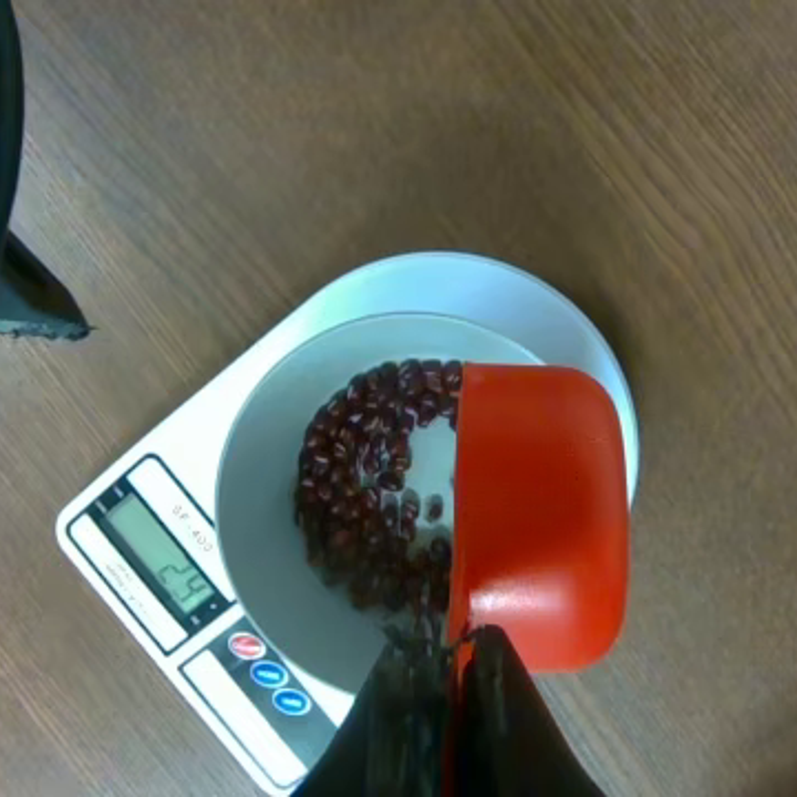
the orange-red scoop actual length: 0.052 meters
the orange-red scoop width (real): 0.029 meters
closer to camera (the orange-red scoop vs the beans): the orange-red scoop
the bowl observed depth: 0.250 meters
